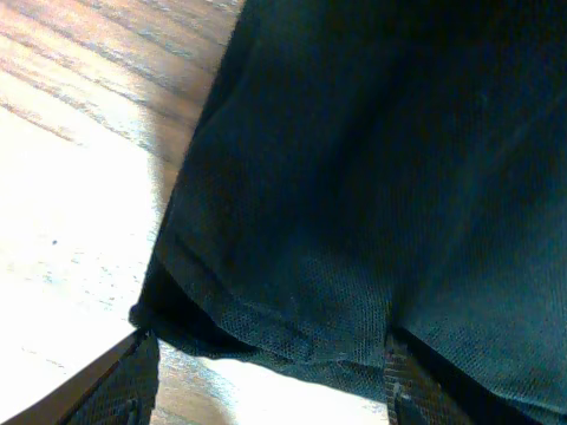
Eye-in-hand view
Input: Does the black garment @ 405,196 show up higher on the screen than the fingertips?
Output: yes
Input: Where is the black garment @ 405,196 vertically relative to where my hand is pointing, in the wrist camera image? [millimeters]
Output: up: 36 mm
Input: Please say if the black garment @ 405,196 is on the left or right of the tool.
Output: right
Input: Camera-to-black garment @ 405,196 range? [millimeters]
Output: 91 mm
